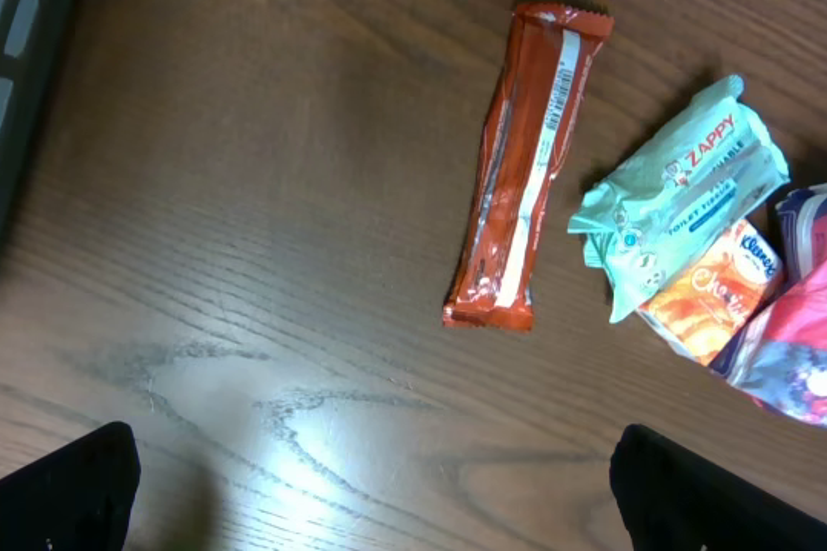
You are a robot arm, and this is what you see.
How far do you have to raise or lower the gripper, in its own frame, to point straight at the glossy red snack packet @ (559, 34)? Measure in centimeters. 7.2 cm up
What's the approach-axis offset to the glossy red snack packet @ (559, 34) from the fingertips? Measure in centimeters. about 21.2 cm
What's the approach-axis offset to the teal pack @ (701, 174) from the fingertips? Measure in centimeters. about 18.0 cm
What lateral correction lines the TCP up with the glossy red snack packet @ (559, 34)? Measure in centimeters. 9.5 cm right
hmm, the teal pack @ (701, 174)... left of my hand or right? right
